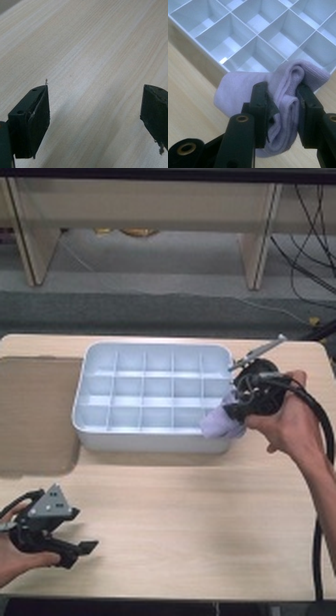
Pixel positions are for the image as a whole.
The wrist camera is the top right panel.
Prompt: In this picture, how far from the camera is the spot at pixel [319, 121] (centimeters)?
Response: Approx. 6.8cm

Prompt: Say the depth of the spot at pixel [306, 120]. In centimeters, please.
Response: Approx. 7.0cm

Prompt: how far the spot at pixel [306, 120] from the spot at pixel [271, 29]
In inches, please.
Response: Approx. 9.2in

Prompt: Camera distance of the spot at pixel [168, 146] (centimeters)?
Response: Approx. 24.9cm

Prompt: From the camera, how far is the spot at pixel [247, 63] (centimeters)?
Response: Approx. 28.8cm

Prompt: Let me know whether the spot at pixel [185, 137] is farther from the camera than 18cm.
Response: Yes

